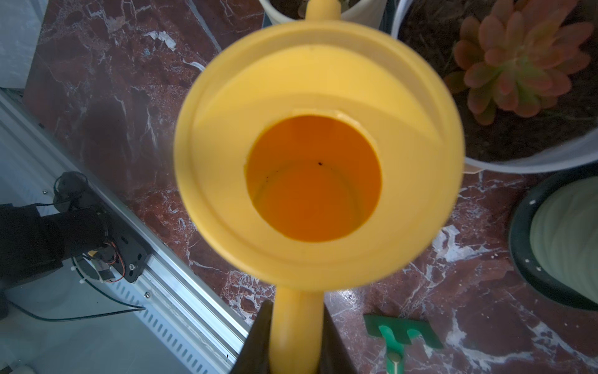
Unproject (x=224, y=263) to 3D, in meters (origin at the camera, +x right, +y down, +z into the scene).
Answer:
(-0.097, 0.102, 0.304)

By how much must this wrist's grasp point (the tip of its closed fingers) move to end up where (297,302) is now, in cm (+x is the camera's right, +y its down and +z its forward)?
(0.1, -2.1, -3.6)

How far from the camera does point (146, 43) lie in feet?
0.96

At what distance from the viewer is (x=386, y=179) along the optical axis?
62 millimetres

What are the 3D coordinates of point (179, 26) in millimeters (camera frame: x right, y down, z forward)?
(-148, -199, 278)

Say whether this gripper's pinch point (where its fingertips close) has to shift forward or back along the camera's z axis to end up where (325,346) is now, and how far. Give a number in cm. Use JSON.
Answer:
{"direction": "back", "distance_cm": 3.2}

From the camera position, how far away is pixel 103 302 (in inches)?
14.76

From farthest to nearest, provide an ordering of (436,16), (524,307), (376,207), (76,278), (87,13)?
(76,278) > (87,13) > (524,307) > (436,16) > (376,207)

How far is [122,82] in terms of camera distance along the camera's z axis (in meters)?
0.31

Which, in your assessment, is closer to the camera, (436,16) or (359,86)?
(359,86)

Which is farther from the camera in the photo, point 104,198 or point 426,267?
point 104,198

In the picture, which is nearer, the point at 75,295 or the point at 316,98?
the point at 316,98

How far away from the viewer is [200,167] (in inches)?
2.58

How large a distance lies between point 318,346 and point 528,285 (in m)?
0.29

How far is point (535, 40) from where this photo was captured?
0.11 metres

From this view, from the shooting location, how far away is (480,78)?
12.2 cm

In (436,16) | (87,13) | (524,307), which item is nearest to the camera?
(436,16)

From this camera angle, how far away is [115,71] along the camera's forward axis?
31.2cm

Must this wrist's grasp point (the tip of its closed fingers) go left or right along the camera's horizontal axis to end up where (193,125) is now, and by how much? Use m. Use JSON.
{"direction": "left", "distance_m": 0.033}

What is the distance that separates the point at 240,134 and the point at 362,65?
44 millimetres

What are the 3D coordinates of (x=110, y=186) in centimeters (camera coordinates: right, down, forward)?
(-29.5, -0.2, 34.1)

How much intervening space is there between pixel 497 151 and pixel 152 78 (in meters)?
0.39

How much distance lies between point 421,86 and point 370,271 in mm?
56

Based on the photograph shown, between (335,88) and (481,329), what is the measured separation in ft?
1.02

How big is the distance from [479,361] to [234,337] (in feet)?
1.01

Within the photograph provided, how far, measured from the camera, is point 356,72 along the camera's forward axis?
6.7 cm

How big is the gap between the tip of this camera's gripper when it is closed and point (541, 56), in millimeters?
174
